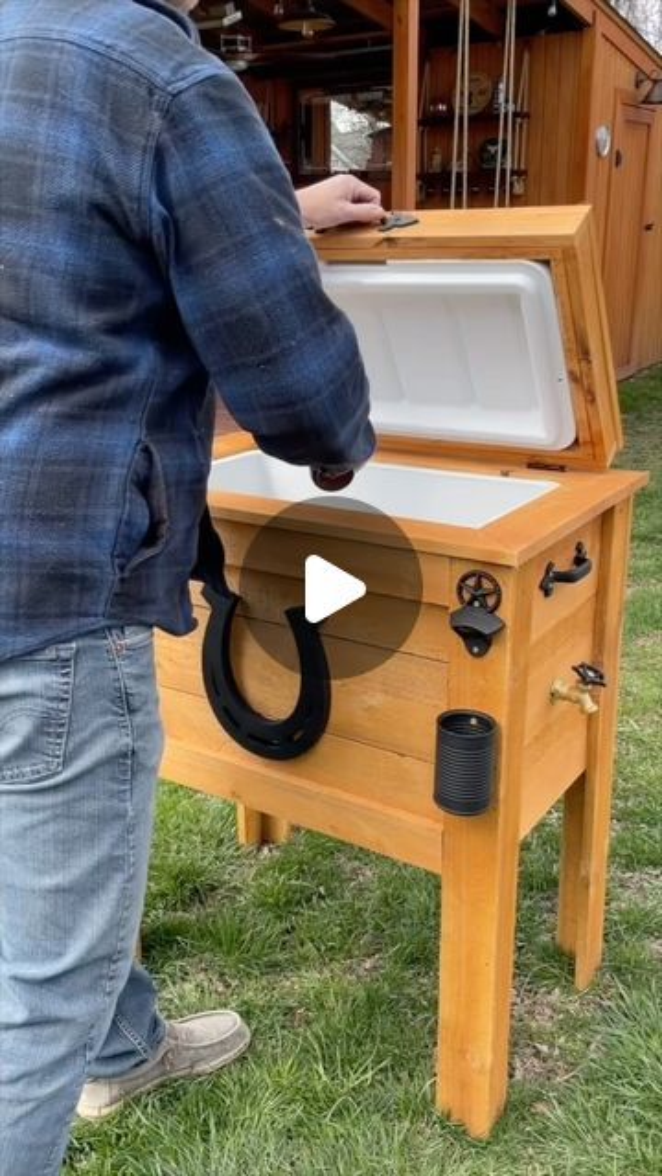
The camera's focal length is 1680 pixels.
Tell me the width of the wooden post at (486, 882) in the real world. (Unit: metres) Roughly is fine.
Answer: 0.1
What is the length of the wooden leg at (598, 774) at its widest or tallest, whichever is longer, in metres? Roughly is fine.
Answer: 0.8
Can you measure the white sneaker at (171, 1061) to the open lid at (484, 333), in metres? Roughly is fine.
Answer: 1.2
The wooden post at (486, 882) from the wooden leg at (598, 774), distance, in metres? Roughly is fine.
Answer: 0.4
